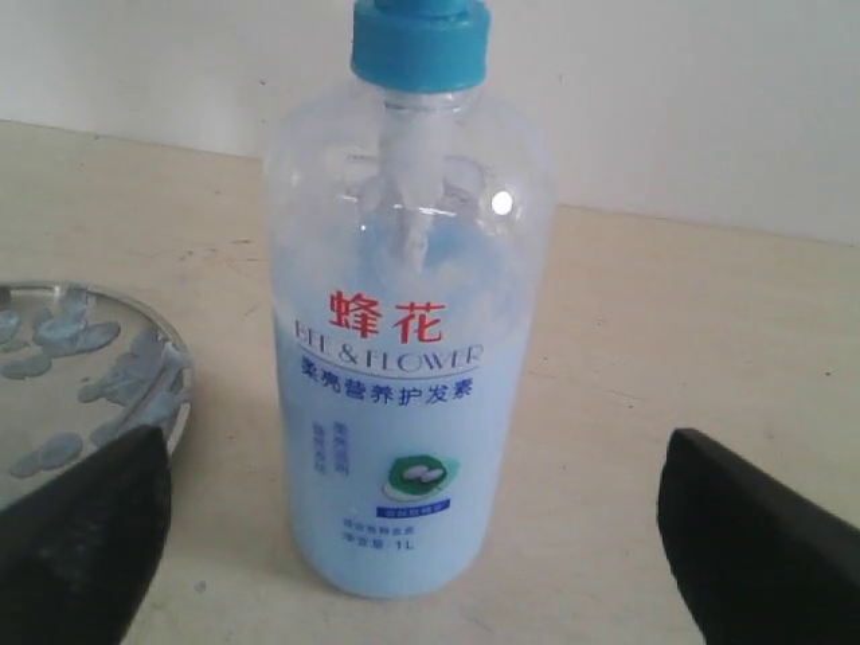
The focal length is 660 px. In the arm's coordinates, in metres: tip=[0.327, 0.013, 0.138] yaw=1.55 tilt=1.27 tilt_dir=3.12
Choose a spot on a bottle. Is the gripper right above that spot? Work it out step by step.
Bottle: at (405, 337)
Where the gripper would land: below the image
Offset right in the image ≈ -0.004 m
Offset up in the image ≈ 0.057 m
Image right, in the arm's axes = (cos(yaw), sin(yaw)) = (cos(1.55), sin(1.55)) = (0.021, 1.000)
Image up, in the arm's axes = (-sin(yaw), cos(yaw)) = (-1.000, 0.021)
Move = offset right × image right + offset up × image up = -0.004 × (0.021, 1.000) + 0.057 × (-1.000, 0.021) = (-0.057, -0.003) m
New position = tip + move = (0.327, 0.013) + (-0.057, -0.003) = (0.270, 0.010) m
Distance to move = √((-0.057)² + (-0.003)²) = 0.057 m
Lined up (within 0.02 m)? 0.057 ≥ 0.02, so no
